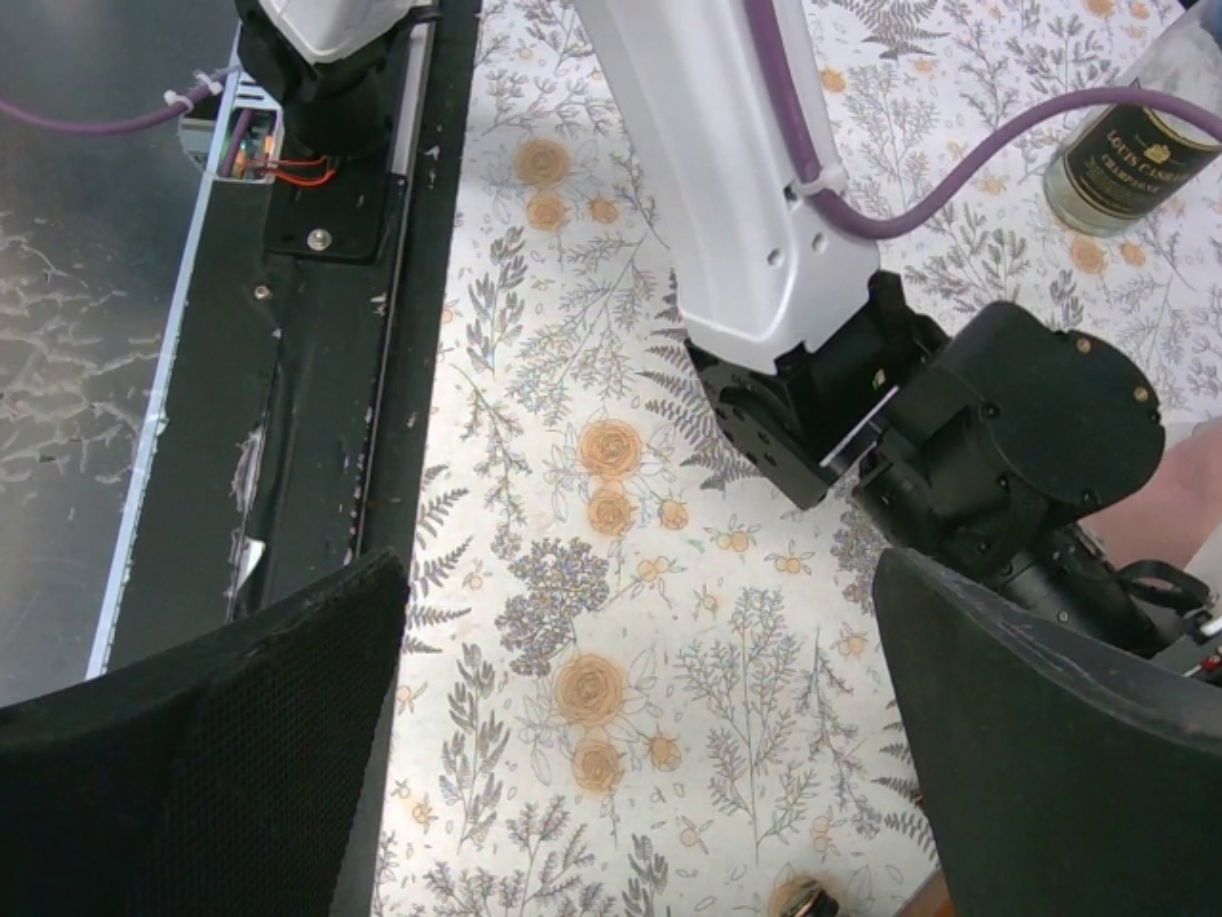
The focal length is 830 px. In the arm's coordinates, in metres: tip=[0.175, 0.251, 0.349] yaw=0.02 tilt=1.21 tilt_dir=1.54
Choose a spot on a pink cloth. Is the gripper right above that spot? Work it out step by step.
Pink cloth: at (1221, 467)
Where the gripper would land: (568, 694)
Gap right in the picture ≈ 0.319 m
Gap up in the picture ≈ 0.105 m
Picture right, in the arm's axes = (cos(yaw), sin(yaw)) = (cos(0.02), sin(0.02)) = (1.000, 0.020)
Picture up, in the arm's axes = (-sin(yaw), cos(yaw)) = (-0.020, 1.000)
Move = gap right × picture right + gap up × picture up = 0.319 × (1.000, 0.020) + 0.105 × (-0.020, 1.000) = (0.317, 0.111) m
Goal = tip + move = (0.175, 0.251) + (0.317, 0.111) = (0.492, 0.362) m
Length of the move = √(0.317² + 0.111²) = 0.336 m
Lined up (within 0.02 m)? 0.336 ≥ 0.02, so no
